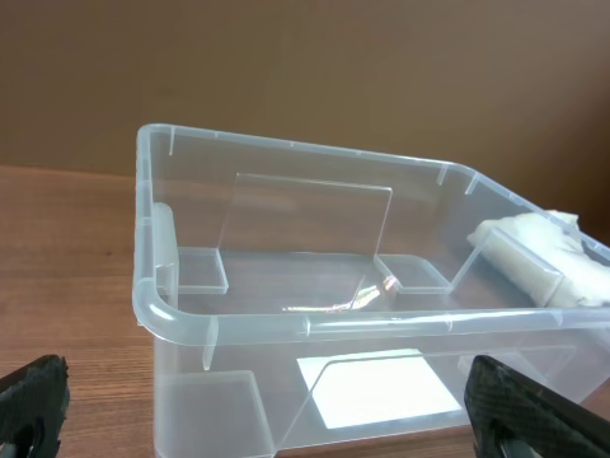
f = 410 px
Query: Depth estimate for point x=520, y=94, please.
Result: 27.7 inches
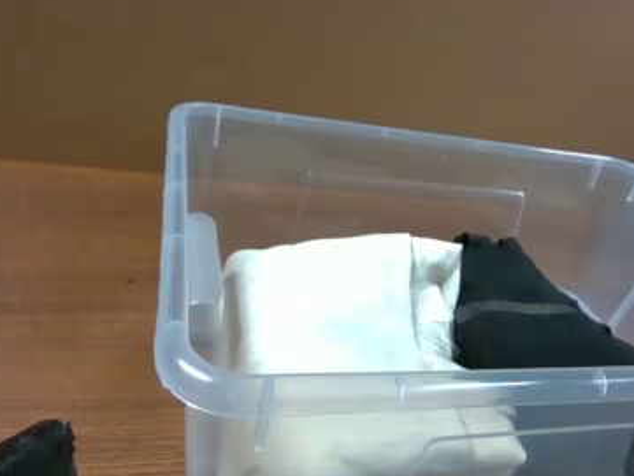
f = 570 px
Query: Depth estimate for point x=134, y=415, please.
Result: 12.7 inches
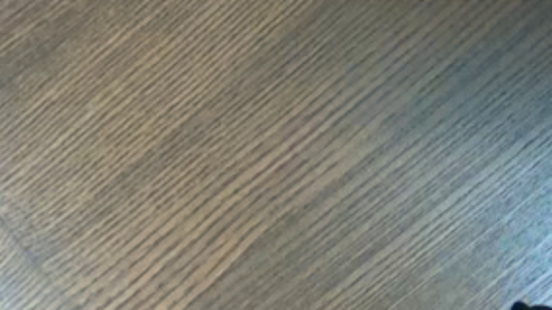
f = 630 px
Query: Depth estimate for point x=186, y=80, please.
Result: 9.0 inches
